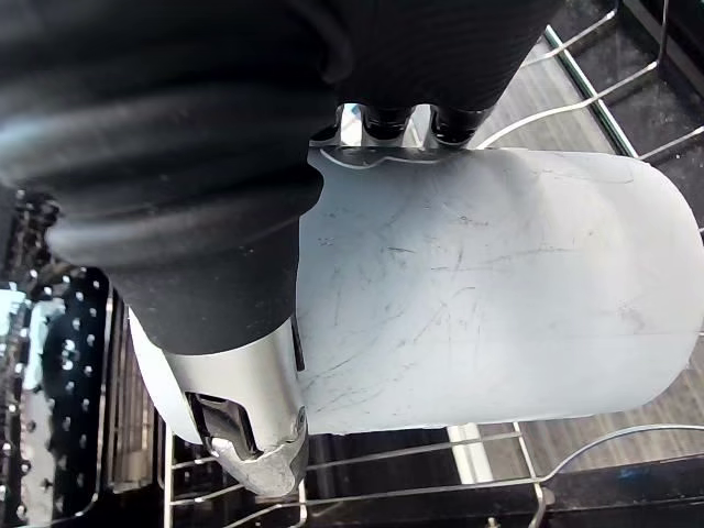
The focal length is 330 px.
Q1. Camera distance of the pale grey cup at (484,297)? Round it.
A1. 8 centimeters

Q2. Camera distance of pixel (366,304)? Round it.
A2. 8 centimeters

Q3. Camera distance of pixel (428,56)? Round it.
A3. 7 centimeters

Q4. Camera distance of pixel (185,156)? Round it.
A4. 4 centimeters

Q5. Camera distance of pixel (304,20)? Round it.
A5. 4 centimeters

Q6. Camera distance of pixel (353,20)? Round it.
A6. 5 centimeters

